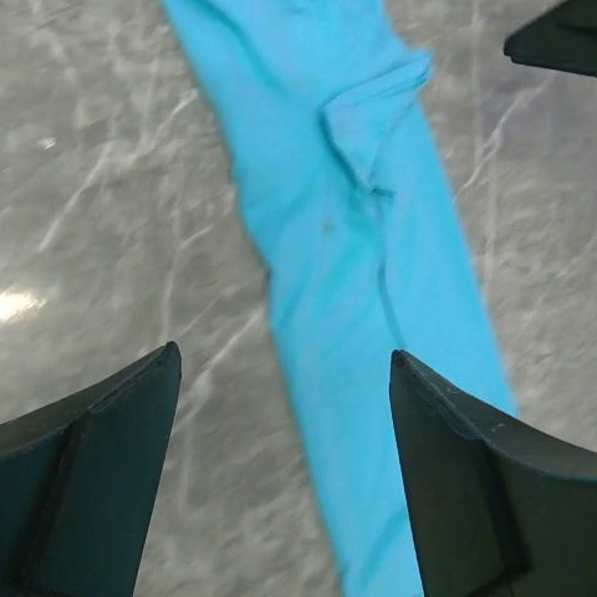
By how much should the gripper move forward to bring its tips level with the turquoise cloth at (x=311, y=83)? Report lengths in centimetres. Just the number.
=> 29.1
